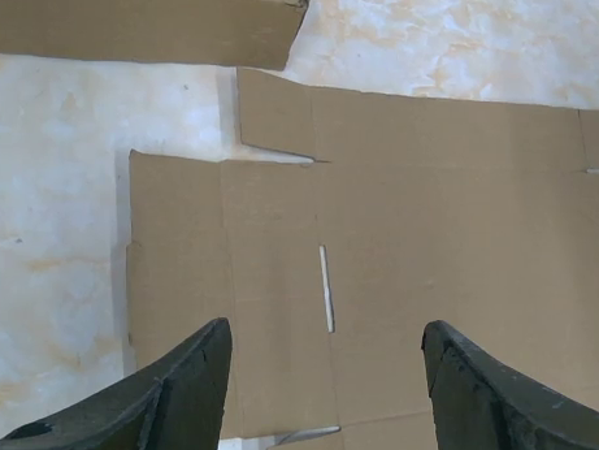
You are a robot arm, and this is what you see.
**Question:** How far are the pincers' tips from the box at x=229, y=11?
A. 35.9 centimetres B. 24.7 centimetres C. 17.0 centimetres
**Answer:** B

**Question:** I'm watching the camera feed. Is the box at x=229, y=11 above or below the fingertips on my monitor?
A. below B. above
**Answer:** B

